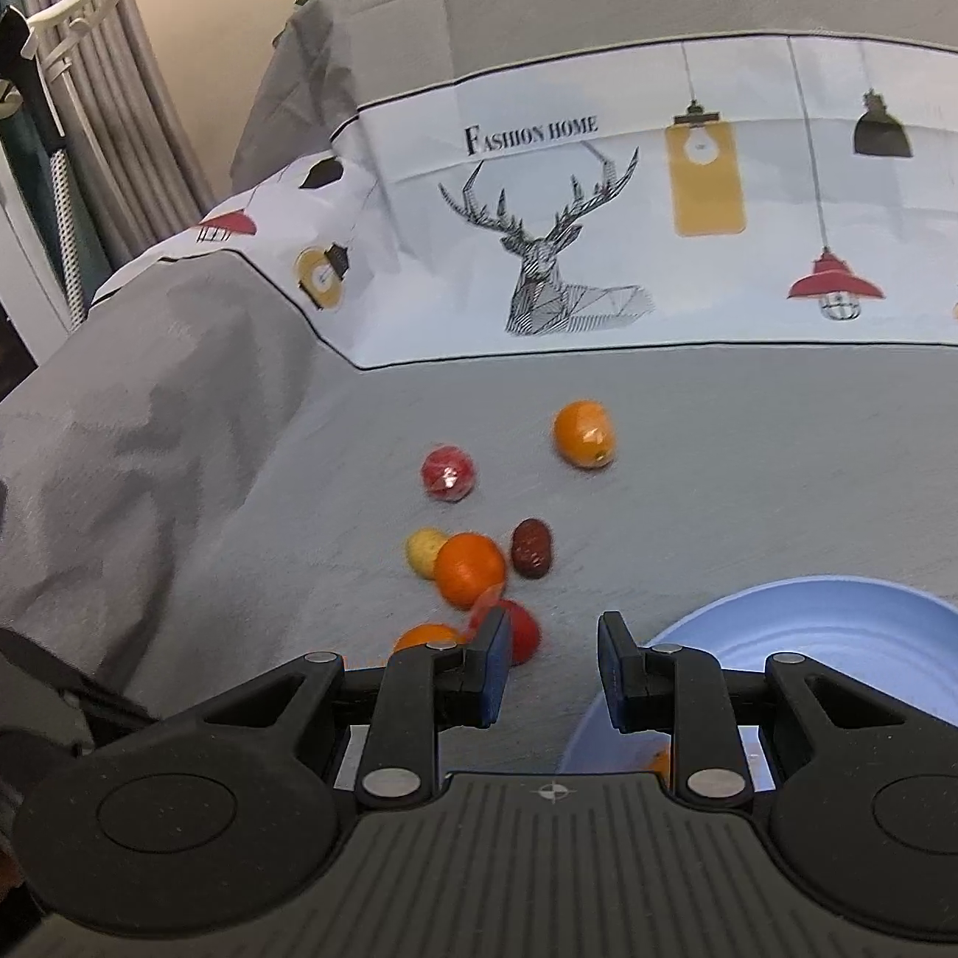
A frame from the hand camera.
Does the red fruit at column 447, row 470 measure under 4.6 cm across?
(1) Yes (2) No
1
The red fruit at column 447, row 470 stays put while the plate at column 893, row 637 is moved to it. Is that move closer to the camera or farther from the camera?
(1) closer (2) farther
2
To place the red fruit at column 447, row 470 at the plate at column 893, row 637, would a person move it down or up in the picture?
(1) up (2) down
2
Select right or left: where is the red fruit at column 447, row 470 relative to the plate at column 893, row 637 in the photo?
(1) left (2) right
1
